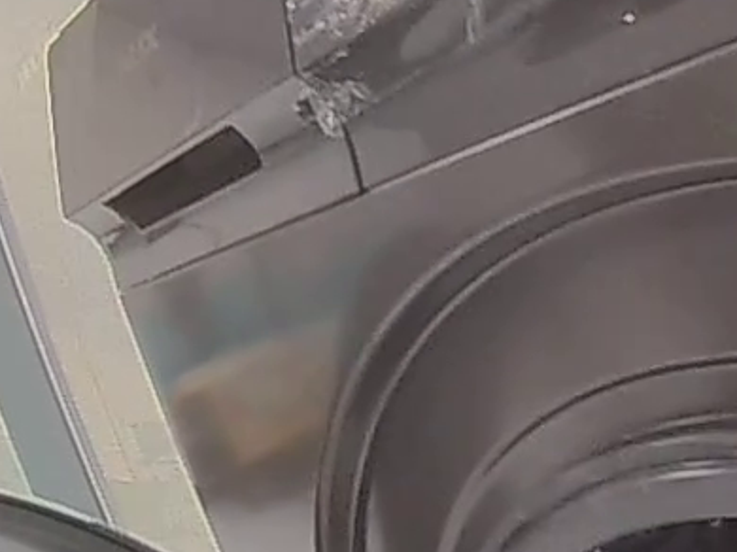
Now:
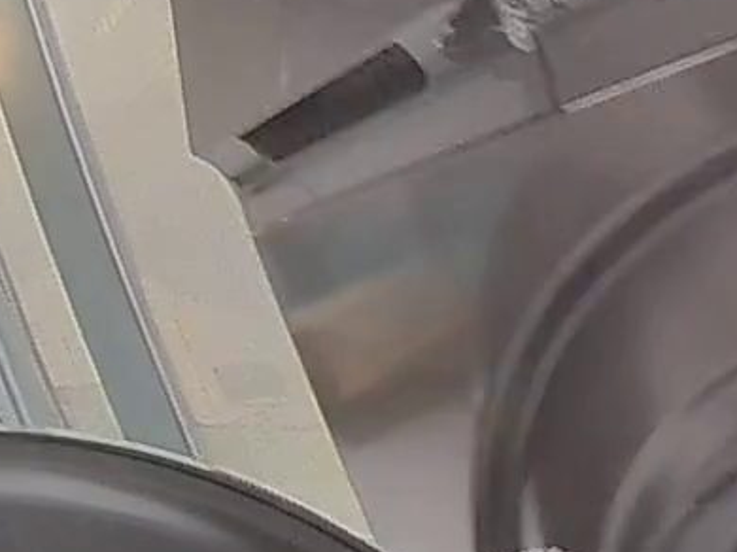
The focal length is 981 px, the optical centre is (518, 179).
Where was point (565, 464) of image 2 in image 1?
[398, 509]
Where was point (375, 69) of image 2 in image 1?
[215, 146]
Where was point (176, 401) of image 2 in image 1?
[88, 453]
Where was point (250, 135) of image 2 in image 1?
[115, 201]
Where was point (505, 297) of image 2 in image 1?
[332, 360]
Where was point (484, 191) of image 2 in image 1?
[309, 263]
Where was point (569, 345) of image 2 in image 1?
[388, 404]
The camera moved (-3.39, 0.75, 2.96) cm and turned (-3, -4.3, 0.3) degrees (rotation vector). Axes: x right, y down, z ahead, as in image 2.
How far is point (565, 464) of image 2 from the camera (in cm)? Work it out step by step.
Same point in image 1: (398, 509)
Lens distortion: too large to triangulate
Depth ≈ 31.7 cm
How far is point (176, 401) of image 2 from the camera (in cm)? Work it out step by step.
Same point in image 1: (88, 453)
Lens distortion: too large to triangulate
Depth ≈ 247.0 cm
